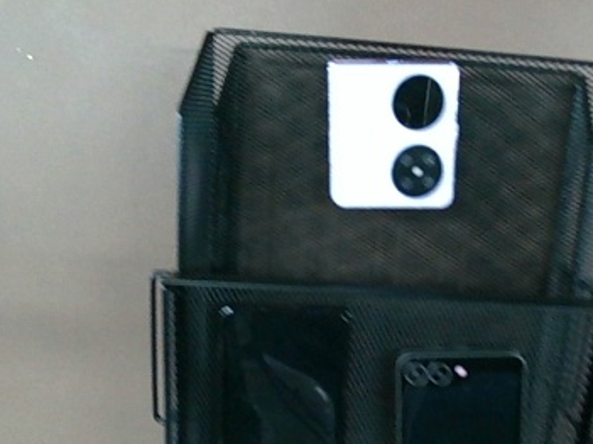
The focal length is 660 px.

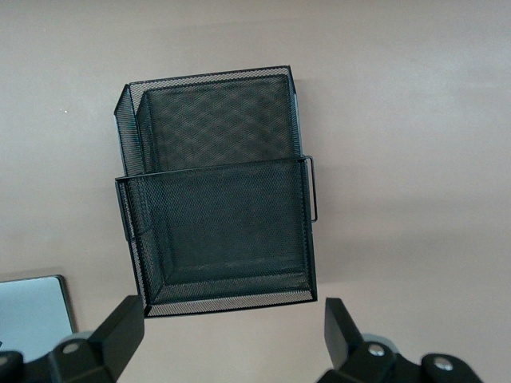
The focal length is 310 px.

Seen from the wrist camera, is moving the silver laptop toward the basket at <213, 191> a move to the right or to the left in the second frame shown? right
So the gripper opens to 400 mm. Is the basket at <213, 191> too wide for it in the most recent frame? no
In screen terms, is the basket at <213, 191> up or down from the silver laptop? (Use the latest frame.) up
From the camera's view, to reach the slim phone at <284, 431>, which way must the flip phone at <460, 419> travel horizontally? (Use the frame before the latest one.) left
